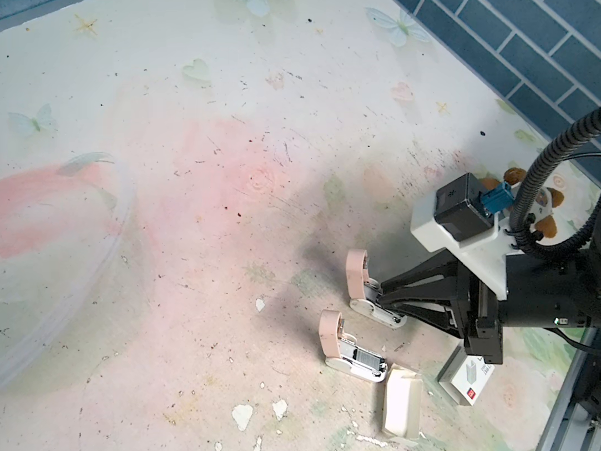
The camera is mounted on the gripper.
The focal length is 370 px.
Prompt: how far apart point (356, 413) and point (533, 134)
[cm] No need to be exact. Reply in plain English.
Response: Point (356, 413) and point (533, 134) are 52 cm apart.

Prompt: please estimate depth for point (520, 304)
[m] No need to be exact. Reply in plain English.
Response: The camera sees point (520, 304) at a depth of 0.30 m.

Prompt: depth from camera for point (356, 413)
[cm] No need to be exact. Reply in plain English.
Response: Seen from the camera, point (356, 413) lies at a depth of 34 cm.

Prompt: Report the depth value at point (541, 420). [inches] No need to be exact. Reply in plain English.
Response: Looking through the camera, point (541, 420) is about 16 in away.

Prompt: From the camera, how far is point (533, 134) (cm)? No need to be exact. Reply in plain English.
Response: The depth of point (533, 134) is 66 cm.

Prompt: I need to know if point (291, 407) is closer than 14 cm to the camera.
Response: no

